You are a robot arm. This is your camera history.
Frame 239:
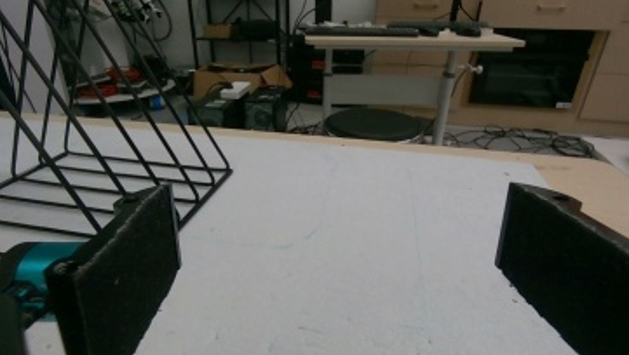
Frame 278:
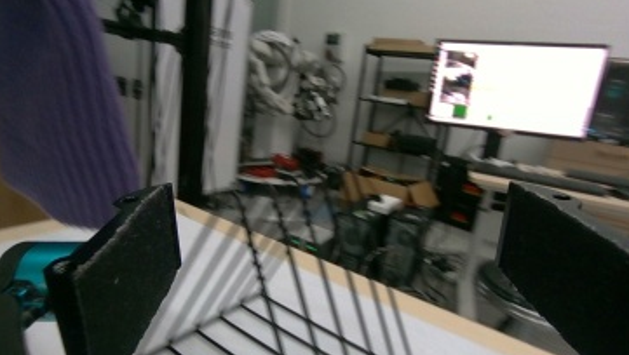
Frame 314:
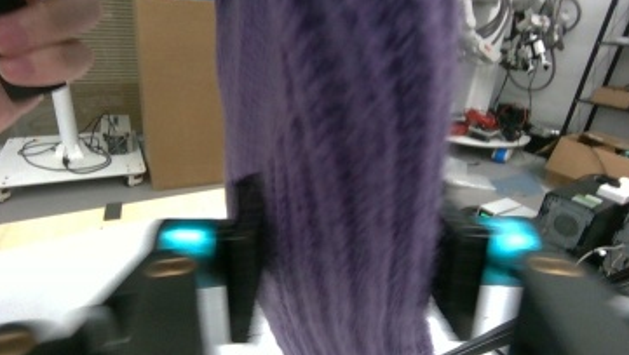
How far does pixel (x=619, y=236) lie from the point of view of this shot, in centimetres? Around 141 cm.
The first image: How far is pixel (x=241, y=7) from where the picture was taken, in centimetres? Around 313 cm.
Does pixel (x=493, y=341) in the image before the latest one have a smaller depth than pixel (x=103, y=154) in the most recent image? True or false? True.
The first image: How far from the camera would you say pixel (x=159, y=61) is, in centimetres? Around 310 cm.
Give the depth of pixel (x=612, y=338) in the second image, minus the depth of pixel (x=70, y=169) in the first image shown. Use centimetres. -29 cm.
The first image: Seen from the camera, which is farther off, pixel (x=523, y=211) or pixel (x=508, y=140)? Pixel (x=508, y=140).
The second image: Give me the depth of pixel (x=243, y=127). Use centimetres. Around 321 cm.
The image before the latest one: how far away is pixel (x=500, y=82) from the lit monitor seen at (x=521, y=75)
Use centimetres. Around 8 cm.
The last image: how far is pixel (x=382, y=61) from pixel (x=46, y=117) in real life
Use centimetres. Around 241 cm.
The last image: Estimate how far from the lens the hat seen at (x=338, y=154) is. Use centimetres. Around 7 cm.
